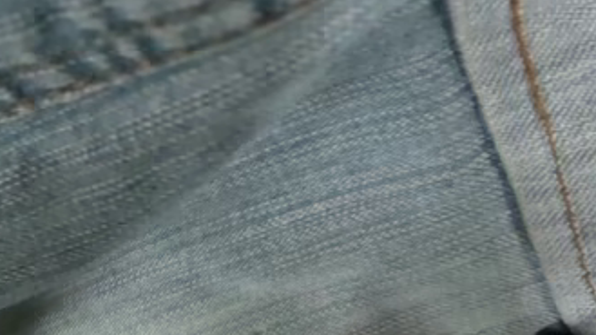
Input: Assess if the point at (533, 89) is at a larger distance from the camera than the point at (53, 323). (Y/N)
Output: N.
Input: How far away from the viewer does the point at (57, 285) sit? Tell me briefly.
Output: It's 10.2 cm away.
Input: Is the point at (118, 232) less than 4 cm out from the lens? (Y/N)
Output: N.
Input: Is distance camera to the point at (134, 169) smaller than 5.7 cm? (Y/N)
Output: N.
